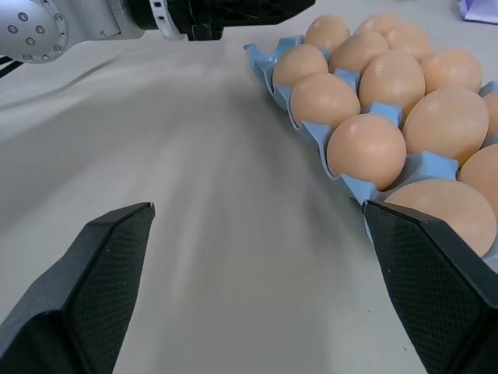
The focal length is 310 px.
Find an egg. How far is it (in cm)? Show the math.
Location: (366, 148)
Endpoints: (330, 137), (405, 160)
Size in the image = √((405 − 330)² + (160 − 137)²) = 78 px
Actual size ≈ 4.0 cm
Distance = focal length × actual size ÷ size in the image = 310 × 4.0 ÷ 78 = 15.9 cm
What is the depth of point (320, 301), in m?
0.142
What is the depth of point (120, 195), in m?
0.199
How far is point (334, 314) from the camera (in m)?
0.137
